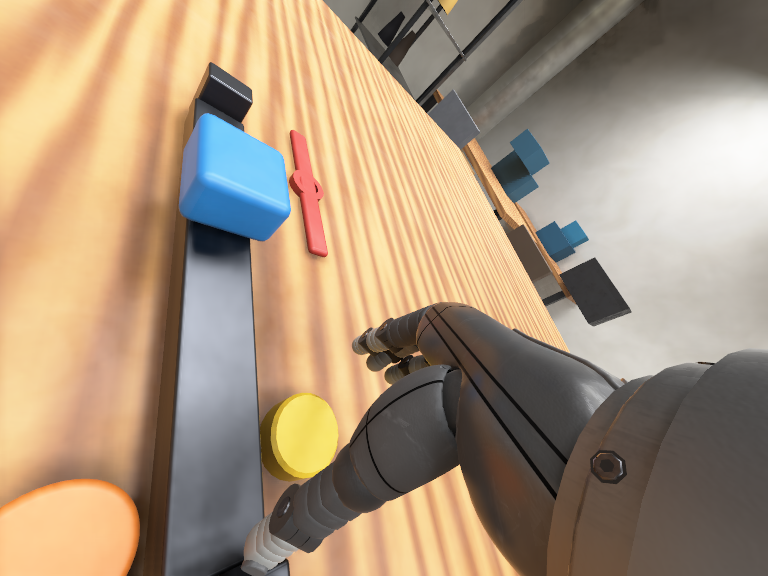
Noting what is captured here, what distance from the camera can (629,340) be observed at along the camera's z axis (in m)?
2.60

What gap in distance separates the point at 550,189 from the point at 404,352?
3.78 metres

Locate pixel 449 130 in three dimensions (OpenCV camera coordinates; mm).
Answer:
(400, -963, 1810)

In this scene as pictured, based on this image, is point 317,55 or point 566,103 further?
point 566,103

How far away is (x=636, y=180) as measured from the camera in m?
2.77

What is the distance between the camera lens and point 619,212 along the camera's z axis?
2817 mm

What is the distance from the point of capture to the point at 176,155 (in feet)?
0.69

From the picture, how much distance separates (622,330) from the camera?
8.668 ft

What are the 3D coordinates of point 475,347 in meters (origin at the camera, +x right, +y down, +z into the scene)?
(0.024, 0.016, 0.078)

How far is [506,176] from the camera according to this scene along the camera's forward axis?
2559 mm

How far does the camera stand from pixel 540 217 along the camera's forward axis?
3.29 meters

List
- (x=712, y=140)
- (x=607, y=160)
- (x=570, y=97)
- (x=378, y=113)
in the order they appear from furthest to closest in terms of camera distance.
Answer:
(x=570, y=97)
(x=607, y=160)
(x=712, y=140)
(x=378, y=113)

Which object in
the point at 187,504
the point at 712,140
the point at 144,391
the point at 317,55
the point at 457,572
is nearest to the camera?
the point at 187,504

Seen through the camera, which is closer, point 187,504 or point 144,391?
point 187,504

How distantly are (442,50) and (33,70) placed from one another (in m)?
3.70

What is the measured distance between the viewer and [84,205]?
154 millimetres

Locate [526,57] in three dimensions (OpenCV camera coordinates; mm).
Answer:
(1401, -2266, 2911)

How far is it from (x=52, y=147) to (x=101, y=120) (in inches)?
1.56

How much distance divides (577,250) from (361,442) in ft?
11.61

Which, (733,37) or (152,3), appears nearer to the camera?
(152,3)

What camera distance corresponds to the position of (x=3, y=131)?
144 mm

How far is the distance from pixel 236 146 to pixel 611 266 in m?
3.44

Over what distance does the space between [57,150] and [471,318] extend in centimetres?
22.7
